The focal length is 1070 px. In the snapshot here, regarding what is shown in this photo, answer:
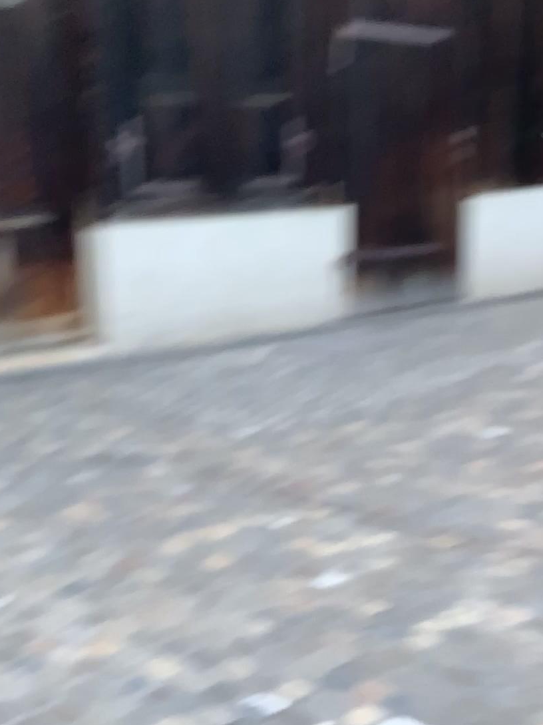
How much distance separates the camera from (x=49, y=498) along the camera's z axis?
158 inches

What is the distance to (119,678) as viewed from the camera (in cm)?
265

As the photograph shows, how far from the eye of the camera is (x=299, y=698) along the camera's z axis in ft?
8.30

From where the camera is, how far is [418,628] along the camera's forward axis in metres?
2.87

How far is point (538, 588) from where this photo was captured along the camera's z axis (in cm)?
312

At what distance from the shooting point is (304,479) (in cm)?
421

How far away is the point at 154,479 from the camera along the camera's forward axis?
4.23 metres

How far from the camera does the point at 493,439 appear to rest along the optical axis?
472 centimetres
